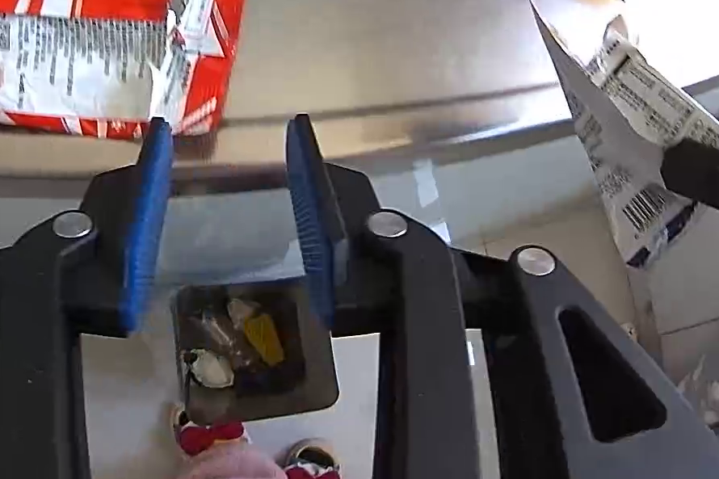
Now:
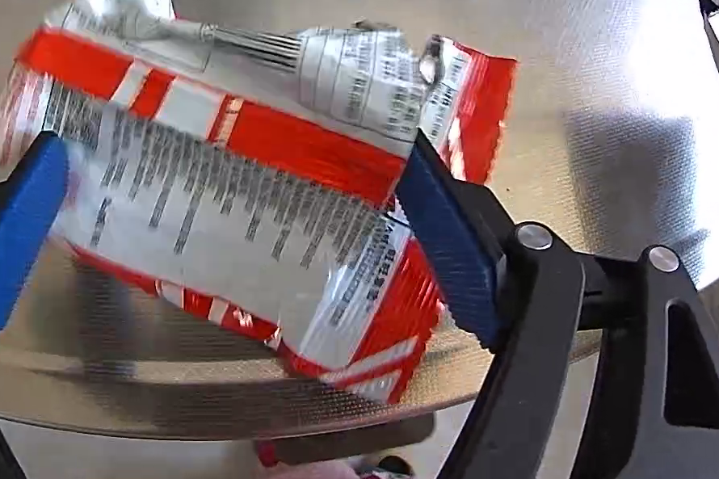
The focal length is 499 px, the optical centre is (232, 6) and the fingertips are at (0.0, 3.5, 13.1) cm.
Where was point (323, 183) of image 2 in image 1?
[134, 21]
